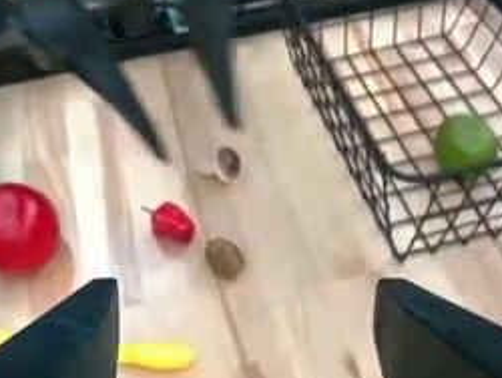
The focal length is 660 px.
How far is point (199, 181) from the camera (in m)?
0.553
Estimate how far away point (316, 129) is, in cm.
58.1
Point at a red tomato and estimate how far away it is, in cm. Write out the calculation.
Location: (15, 236)
Opposite edges: (13, 183), (13, 272)
Apparent span = 272 - 183 = 89 px
Real span ≈ 6.5 cm
Distance from the camera = focal length · real span / apparent span = 660 · 6.5 / 89 = 48.2 cm
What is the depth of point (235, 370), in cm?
44.6
